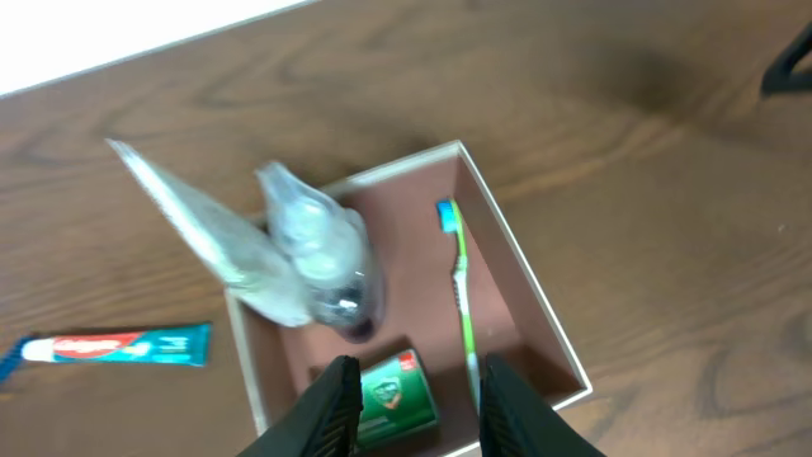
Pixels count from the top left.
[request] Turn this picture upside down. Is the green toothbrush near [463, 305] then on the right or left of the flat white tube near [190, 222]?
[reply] Left.
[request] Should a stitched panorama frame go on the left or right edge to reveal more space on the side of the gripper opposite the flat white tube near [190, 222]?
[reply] Right.
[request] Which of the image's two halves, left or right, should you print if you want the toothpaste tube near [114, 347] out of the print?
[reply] Right.
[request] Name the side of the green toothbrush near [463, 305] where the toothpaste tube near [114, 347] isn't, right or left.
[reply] Right.
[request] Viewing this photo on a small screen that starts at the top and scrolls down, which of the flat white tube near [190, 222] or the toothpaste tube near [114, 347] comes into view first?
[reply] The flat white tube.
